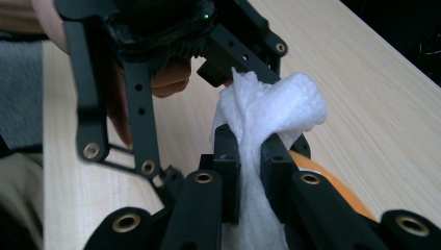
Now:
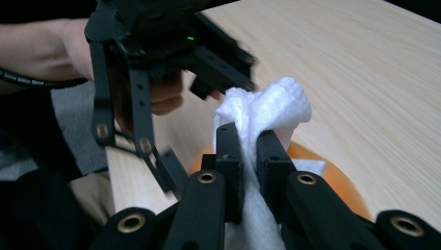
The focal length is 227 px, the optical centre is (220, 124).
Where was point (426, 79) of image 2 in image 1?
[397, 119]
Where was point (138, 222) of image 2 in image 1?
on the gripper
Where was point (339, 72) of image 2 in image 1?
[324, 94]
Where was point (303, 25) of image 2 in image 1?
[295, 32]
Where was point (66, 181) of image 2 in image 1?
out of view
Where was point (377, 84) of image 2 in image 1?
[356, 115]
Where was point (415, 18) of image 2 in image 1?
[393, 54]
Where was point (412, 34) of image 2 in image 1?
[390, 70]
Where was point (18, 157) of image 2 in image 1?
out of view
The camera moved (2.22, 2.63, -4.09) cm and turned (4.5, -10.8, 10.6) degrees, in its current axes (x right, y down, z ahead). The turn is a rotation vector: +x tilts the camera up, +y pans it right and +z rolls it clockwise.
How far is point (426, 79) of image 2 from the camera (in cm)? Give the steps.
In image 1: (397, 119)
Lens distortion: small
With the camera's turn undone = (397, 119) rotated by (-4.5, 10.8, -10.6) degrees = (474, 94)
Disparity in x = 474 - 426 = 48 px
Pixels from centre = 474 - 220 = 254 px
Depth = (focal length · move right - pixels from centre · move ahead) / disparity = (227 · 2.22 - 254 · (-4.09)) / 48 = (503.94 - (-1038.86)) / 48 = 1542.8 / 48 = 32.1 cm
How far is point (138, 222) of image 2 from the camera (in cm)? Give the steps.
In image 1: it moves with the camera, so can't triangulate
Estimated depth ≈ 5.5 cm
